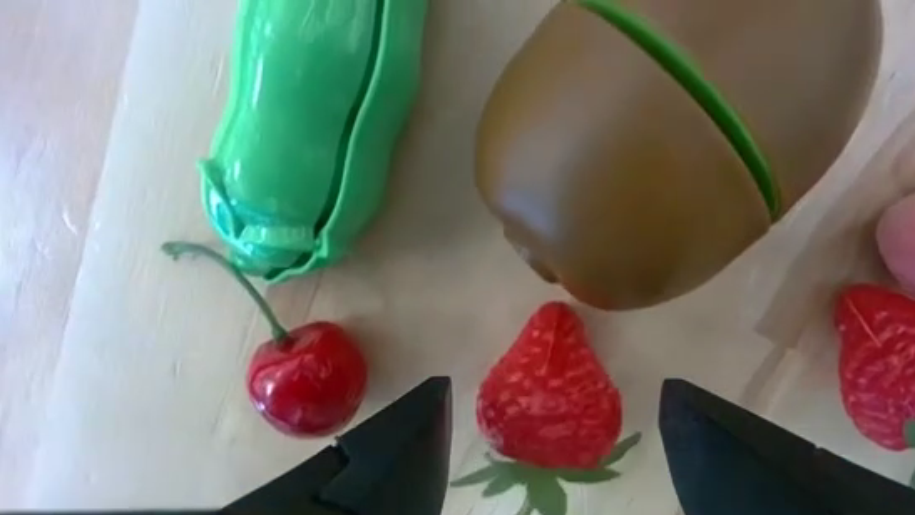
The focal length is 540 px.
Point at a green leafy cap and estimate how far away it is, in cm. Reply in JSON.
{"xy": [544, 487], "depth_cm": 14.2}
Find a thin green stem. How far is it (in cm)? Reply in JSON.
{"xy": [271, 318], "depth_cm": 12.8}
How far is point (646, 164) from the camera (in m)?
0.08
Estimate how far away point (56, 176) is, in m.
0.12
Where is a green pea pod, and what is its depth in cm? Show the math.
Location: (305, 134)
Edge pixels: (225, 109), (393, 153)
Apparent size = sqrt((393 - 225)**2 + (153 - 109)**2) = 174 px
True size ~ 3.0 cm
Distance from the camera = focal length * true size / apparent size = 540 * 3.0 / 174 = 9.3 cm
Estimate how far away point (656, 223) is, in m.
0.08
